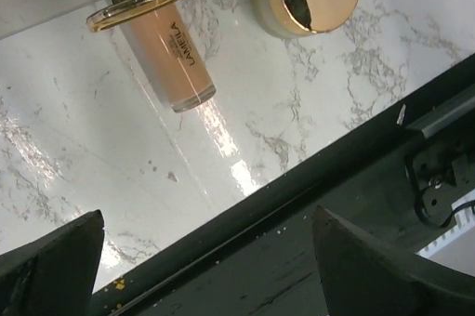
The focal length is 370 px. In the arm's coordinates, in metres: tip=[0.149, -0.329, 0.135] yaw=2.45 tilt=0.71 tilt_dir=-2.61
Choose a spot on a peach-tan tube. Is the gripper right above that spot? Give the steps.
Peach-tan tube: pixel (161, 32)
Spot straight below the gripper: (160, 164)
Error right in the image ≈ -0.001 m
Error up in the image ≈ 0.086 m
Image right, in the arm's axes = (cos(yaw), sin(yaw)) = (cos(2.45), sin(2.45)) = (-0.770, 0.638)
Image up, in the arm's axes = (-sin(yaw), cos(yaw)) = (-0.638, -0.770)
Move = error right · image right + error up · image up = -0.001 · (-0.770, 0.638) + 0.086 · (-0.638, -0.770) = (-0.054, -0.067) m
New position = tip + move = (0.149, -0.329) + (-0.054, -0.067) = (0.095, -0.396) m
Length of the move = √((-0.054)² + (-0.067)²) = 0.086 m
Lined up (within 0.02 m)? 0.086 ≥ 0.02, so no
